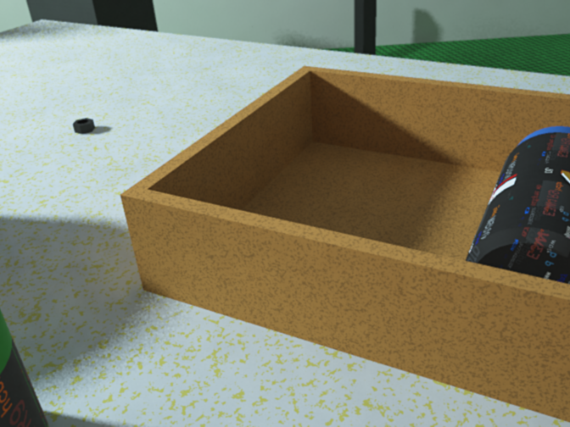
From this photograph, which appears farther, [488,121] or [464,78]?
[464,78]

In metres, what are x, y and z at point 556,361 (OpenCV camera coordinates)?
(0.128, 0.070, 0.272)

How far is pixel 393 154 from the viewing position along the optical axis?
1.776 ft

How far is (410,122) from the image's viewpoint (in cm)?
51.7

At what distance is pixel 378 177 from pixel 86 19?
5.685ft

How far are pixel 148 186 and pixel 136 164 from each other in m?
0.207

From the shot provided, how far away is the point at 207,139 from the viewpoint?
42.1cm

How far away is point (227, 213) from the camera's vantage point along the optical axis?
33.2cm

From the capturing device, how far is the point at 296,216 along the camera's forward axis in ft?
1.511

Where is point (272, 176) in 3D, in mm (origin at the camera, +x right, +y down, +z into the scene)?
(-11, -32, 513)

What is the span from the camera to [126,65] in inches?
32.79

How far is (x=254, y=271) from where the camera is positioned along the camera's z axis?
0.338 metres

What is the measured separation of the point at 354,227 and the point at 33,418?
253 mm

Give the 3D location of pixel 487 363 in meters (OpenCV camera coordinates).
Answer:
(0.103, 0.076, 0.293)

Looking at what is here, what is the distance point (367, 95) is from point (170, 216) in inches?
9.87

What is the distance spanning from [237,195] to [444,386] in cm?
22.4

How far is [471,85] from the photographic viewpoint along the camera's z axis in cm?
48.2

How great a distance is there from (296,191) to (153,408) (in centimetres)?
23.2

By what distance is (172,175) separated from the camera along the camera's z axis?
0.383 metres
